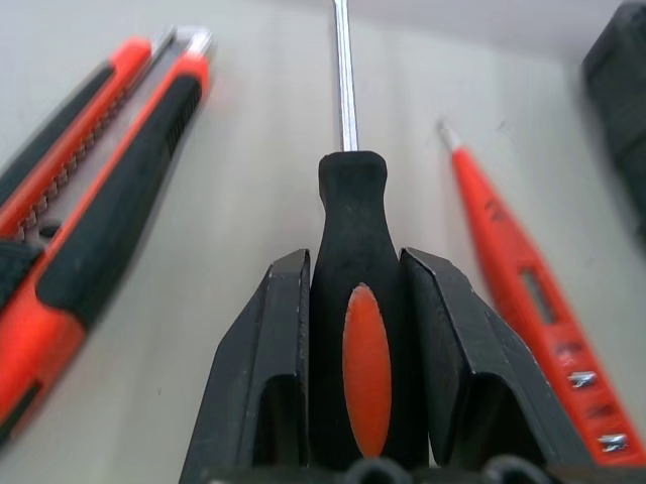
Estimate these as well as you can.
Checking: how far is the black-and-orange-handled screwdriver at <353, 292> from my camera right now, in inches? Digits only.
3.2

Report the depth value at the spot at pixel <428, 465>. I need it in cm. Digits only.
7.0

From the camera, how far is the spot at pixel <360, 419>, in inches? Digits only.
2.8

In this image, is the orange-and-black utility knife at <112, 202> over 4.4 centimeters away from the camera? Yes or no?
Yes.

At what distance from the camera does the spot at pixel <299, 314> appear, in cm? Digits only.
6.9

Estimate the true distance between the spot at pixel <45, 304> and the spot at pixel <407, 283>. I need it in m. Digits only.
0.078

